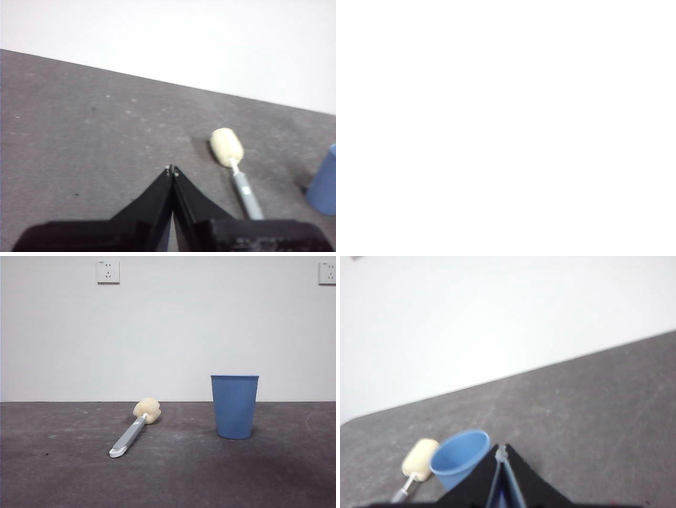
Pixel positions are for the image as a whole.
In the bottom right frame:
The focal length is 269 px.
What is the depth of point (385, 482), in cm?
54.8
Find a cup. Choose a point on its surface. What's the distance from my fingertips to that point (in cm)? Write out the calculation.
Where the fingertips would meet: at (502, 450), depth ≈ 13.4 cm
Cup: at (459, 456), depth ≈ 38.0 cm
Ahead = object depth - fingertip depth = 38.0 - 13.4 = 24.6 cm
Right of the fingertips ≈ -6.0 cm
Down from the fingertips ≈ 5.6 cm
Distance = √(ahead² + right² + down²) = √(24.6² + (-6.0)² + 5.6²) = 25.9 cm
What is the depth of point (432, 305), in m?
0.779
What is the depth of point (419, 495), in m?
0.471
